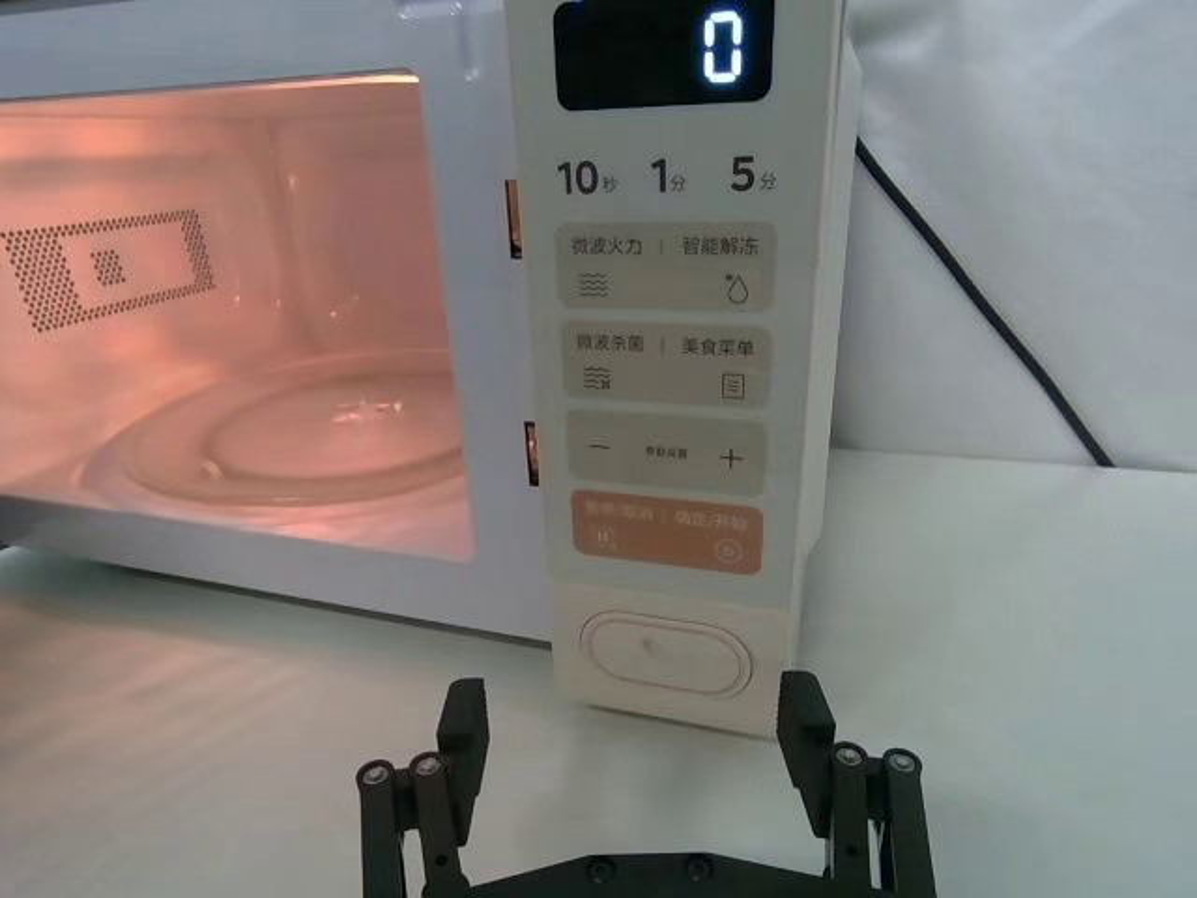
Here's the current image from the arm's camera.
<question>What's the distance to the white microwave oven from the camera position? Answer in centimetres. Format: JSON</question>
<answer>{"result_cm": 21.6}</answer>
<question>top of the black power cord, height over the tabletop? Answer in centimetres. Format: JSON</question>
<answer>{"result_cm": 18.7}</answer>
